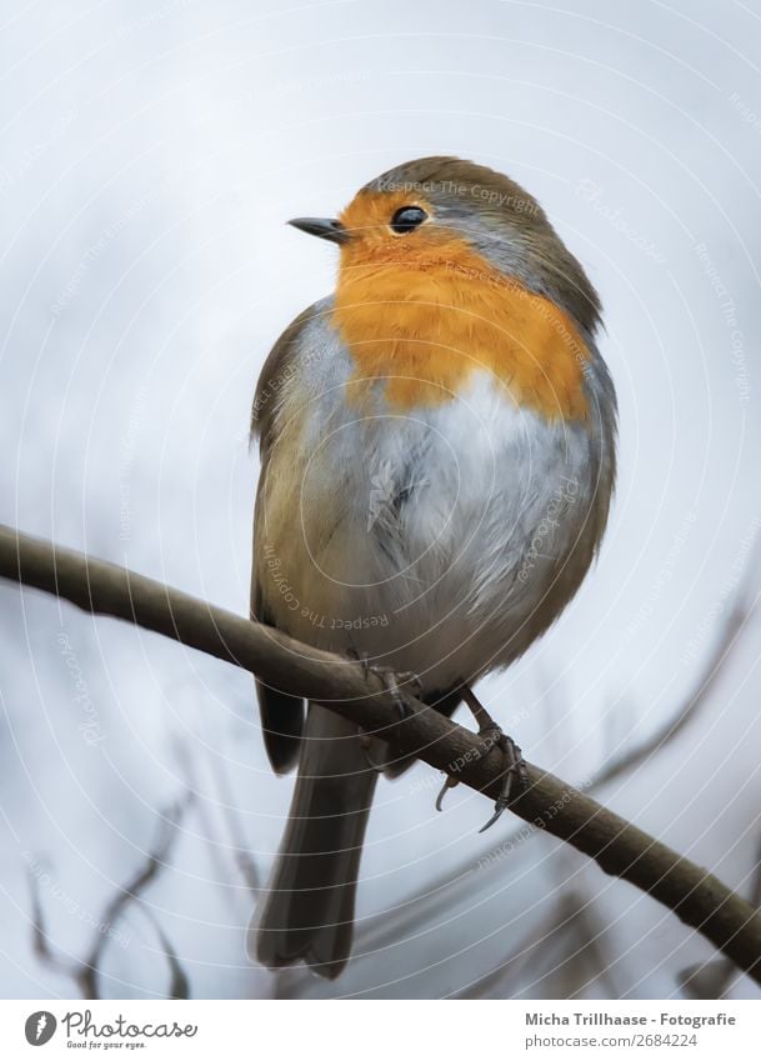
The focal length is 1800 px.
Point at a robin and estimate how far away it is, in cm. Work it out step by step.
Position in the image: (420, 495)
Edges: (314, 964), (489, 170)
Apparent span = √((489 - 314)² + (964 - 170)²) = 813 px
True span ≈ 13.2 cm
Depth = focal length · true span / apparent span = 1800 · 13.2 / 813 = 29.2 cm
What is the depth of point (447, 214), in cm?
30.3
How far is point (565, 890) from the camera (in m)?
0.29
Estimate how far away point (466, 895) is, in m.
0.29
